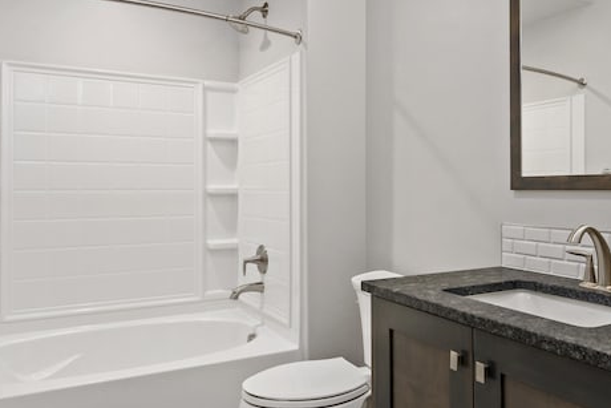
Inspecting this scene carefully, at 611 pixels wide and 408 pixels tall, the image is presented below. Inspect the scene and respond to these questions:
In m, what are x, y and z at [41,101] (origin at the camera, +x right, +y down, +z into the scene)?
(-1.44, -0.56, 2.87)

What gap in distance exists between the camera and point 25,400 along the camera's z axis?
2.02 meters

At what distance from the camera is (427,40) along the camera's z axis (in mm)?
2181

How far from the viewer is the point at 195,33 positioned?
10.6ft

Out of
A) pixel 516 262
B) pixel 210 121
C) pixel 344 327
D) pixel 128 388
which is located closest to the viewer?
pixel 516 262

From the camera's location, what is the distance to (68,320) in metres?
2.93

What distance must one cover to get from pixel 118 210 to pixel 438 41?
2038 millimetres

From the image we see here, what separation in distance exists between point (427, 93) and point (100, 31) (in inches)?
77.2

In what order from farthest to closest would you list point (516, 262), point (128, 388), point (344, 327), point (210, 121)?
1. point (210, 121)
2. point (344, 327)
3. point (128, 388)
4. point (516, 262)

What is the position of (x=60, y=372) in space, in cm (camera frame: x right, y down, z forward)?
(-128, 88, 276)

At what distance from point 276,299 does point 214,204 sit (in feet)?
2.84

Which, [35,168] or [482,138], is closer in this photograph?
[482,138]

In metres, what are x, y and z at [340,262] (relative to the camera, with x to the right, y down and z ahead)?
(0.18, 0.29, 2.57)

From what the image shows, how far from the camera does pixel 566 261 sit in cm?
157

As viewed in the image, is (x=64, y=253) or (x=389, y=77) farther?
(x=64, y=253)

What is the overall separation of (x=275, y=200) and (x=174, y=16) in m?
1.36

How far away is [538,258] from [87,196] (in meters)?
2.43

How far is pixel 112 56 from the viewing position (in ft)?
9.96

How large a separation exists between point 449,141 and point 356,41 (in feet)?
2.78

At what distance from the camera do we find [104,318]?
3013mm

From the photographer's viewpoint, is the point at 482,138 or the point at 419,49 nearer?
the point at 482,138

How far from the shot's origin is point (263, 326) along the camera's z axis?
2.86 m

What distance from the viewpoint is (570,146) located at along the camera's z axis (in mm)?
1536
